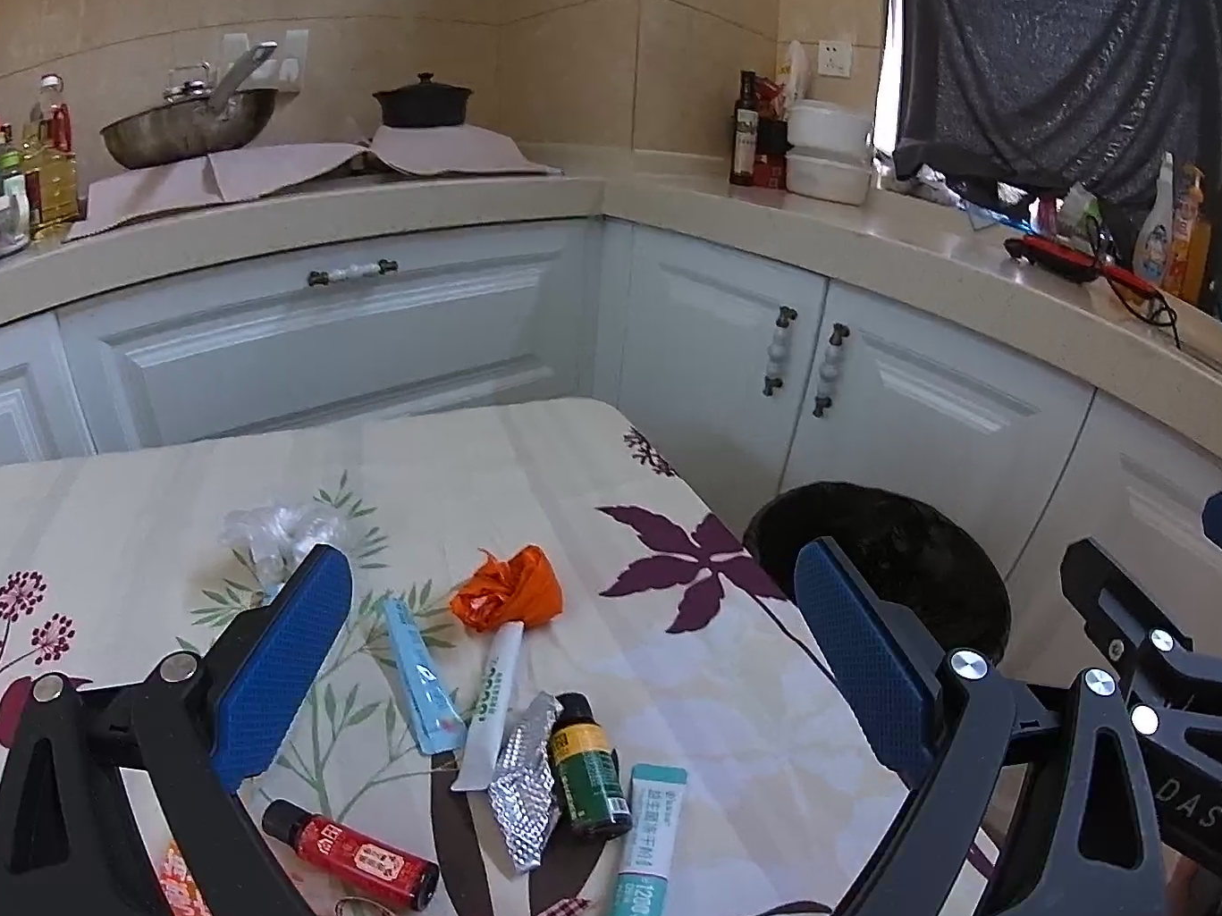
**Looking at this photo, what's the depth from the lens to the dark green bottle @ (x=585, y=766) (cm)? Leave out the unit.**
18.3

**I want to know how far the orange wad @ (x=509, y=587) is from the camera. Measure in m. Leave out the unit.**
0.266

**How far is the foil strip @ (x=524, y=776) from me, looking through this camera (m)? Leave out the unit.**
0.183

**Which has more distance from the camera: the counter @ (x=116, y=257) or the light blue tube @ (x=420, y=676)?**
counter

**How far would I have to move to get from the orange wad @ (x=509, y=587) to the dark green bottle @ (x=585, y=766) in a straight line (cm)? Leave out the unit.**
10.4

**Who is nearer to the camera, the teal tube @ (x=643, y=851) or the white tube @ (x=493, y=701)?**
teal tube

